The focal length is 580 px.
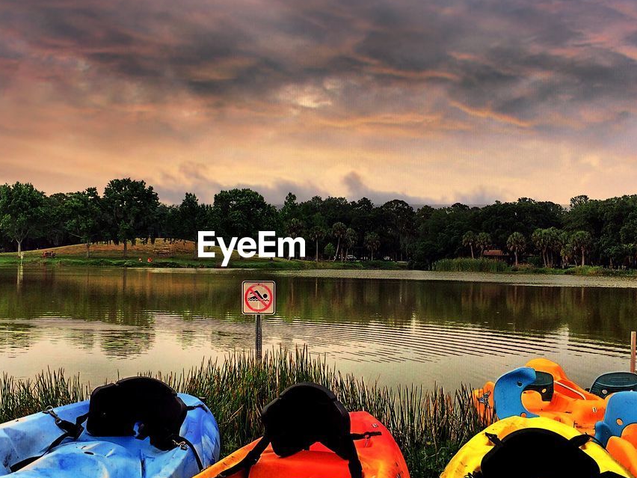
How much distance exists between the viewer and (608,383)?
7.30 metres

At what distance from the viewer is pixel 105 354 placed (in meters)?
12.8

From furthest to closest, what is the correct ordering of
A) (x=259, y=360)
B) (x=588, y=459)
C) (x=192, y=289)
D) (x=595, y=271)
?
(x=595, y=271), (x=192, y=289), (x=259, y=360), (x=588, y=459)

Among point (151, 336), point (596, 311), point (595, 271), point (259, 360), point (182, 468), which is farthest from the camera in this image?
point (595, 271)

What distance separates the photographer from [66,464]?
152 inches

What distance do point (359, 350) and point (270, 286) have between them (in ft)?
25.2

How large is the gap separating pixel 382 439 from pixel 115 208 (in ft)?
255

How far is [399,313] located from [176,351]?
10.8m

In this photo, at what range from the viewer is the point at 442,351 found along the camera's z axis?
14016mm

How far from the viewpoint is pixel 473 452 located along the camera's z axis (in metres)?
3.69

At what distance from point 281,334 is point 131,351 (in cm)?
455

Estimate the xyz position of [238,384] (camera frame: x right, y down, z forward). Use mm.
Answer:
(-935, 1705, 6769)

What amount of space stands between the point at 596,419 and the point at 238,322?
13.6m

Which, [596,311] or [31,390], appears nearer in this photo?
[31,390]

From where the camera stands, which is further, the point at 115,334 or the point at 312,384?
the point at 115,334

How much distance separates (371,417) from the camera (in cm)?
468

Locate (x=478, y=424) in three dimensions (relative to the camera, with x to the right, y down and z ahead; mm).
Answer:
(1816, 2106, 6554)

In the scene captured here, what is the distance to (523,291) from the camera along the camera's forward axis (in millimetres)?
35541

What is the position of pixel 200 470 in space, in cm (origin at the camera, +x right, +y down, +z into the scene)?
(-86, 169, 422)

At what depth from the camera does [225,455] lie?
222 inches

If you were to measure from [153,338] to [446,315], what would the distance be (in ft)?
36.8

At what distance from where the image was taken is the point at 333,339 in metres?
15.5

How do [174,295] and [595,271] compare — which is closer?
[174,295]
